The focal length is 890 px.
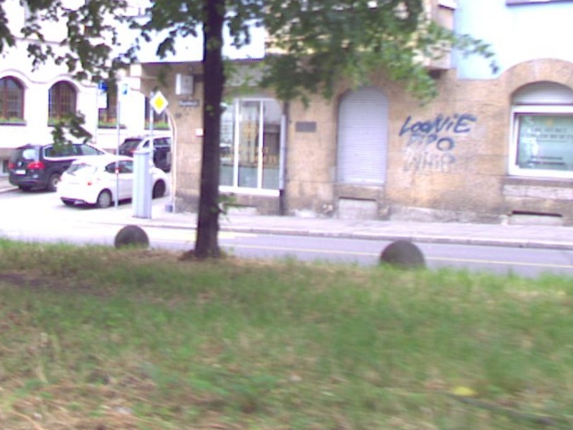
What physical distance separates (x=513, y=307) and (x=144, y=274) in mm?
3640

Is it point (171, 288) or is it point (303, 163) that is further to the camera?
point (303, 163)

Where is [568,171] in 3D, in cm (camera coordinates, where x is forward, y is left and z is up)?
(1840, -546, 88)

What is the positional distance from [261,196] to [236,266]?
1273 centimetres

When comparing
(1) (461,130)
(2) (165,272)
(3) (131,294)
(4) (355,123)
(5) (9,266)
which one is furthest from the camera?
(4) (355,123)

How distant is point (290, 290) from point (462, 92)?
1249 cm

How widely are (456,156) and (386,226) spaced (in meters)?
2.03

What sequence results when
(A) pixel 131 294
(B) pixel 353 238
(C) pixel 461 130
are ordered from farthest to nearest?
(C) pixel 461 130
(B) pixel 353 238
(A) pixel 131 294

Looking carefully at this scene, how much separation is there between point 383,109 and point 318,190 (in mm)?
2377

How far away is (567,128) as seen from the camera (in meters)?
18.5

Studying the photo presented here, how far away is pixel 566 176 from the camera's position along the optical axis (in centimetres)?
1829

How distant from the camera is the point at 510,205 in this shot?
1860 cm

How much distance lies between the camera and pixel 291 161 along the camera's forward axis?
70.0 ft

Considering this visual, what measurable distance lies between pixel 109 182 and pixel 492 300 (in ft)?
68.2

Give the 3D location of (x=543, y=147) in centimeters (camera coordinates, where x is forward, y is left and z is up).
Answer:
(1872, -508, 136)

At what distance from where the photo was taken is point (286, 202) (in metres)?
21.4

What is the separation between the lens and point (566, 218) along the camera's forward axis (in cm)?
1810

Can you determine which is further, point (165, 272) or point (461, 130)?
point (461, 130)

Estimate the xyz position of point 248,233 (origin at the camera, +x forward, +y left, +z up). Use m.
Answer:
(19.16, 0.88, -0.36)

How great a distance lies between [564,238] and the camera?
16389mm

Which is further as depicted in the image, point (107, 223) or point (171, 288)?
point (107, 223)

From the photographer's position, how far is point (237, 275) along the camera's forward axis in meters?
8.49

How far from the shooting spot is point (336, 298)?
22.8 ft
